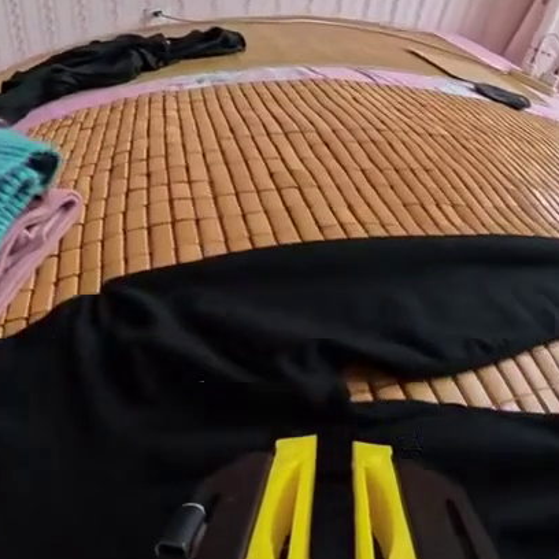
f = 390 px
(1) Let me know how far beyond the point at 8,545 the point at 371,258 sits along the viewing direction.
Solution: About 21.9 cm.
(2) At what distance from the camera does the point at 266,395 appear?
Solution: About 28.3 cm.
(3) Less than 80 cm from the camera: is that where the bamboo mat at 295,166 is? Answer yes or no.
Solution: Yes.
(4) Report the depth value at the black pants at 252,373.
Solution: About 29.7 cm.
